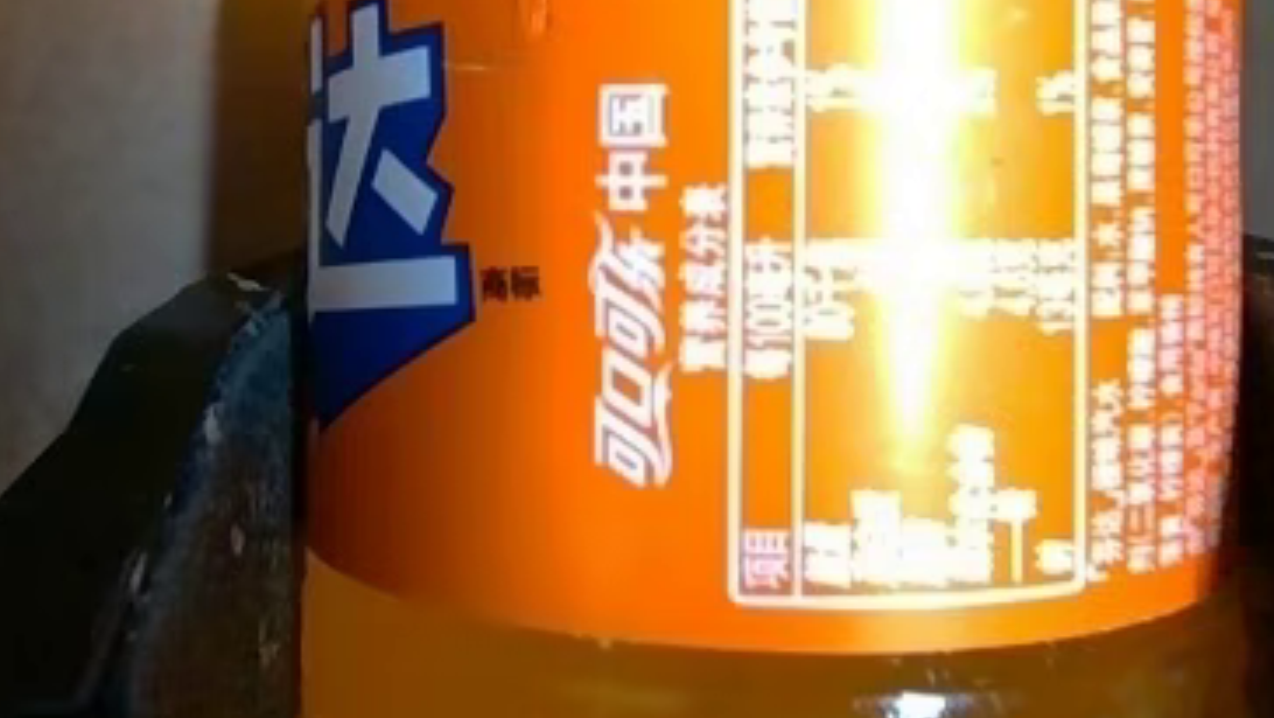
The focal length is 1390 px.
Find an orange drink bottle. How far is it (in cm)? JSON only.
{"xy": [775, 47], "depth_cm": 6.9}
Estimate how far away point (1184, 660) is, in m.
0.075
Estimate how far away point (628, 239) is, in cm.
7.0
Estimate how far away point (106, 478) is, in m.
0.068
